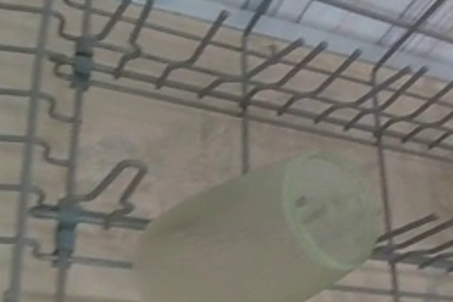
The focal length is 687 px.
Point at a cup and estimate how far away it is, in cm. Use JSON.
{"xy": [260, 243], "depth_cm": 30.7}
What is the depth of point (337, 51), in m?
0.603
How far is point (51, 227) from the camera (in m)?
0.405
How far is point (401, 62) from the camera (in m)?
0.636
